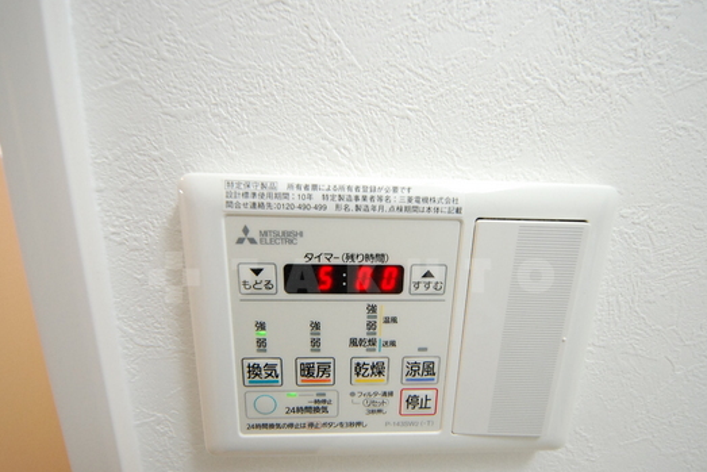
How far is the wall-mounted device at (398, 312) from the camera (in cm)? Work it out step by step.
Edge pixels: (188, 306), (593, 306)
Physical size ≈ 17.7 cm
Size in the image = 593 − 188 = 405 px
Focal length ≈ 290 px
Depth = focal length × physical size / size in the image = 290 × 17.7 / 405 = 12.7 cm
